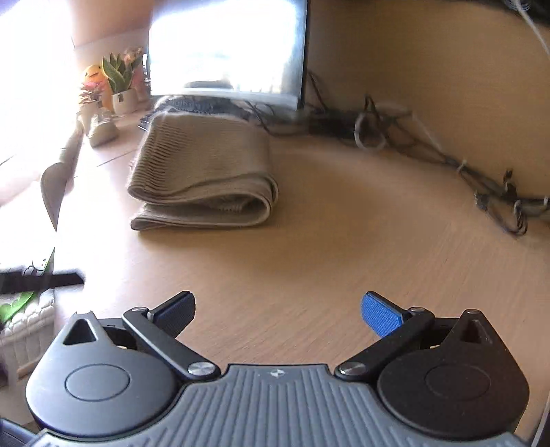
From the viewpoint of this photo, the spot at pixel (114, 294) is 0.184 m away.
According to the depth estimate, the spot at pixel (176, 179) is 0.232 m from the camera.
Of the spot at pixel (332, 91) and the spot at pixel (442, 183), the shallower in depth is the spot at pixel (442, 183).
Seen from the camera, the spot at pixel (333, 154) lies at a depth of 0.383 m.
